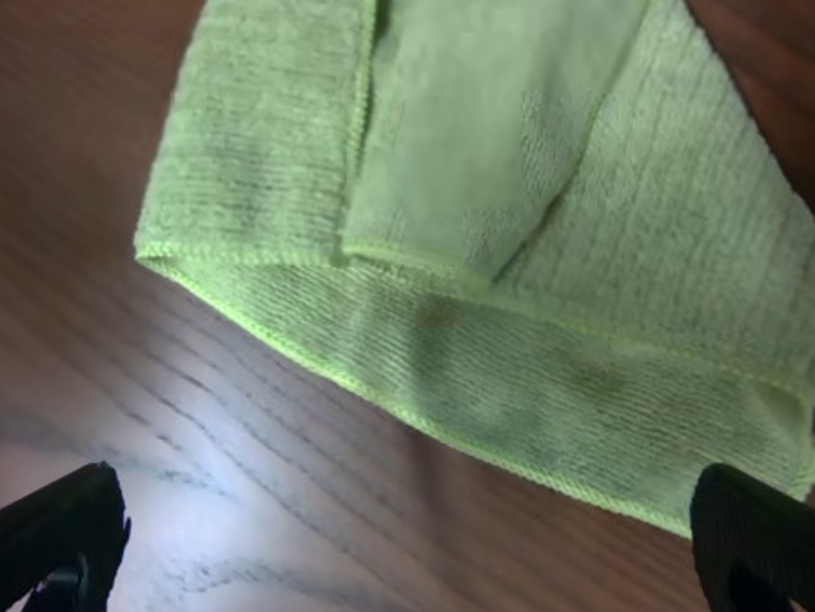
Prompt: Based on the wrist camera image, which vertical direction must the end effector shift to point directly at the cloth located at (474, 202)? Tell me briefly.
Response: Needs to go up.

Prompt: Which way, and how far, should the hand shift sideways to be centered on the cloth? Use inches. Tell me briefly.
Response: 0.8 inches to the right, approximately.

Prompt: How far past the fingertips, in the pointing direction, is the cloth? Use inches. Tell me briefly.
Response: Roughly 3.1 inches ahead of the tips.

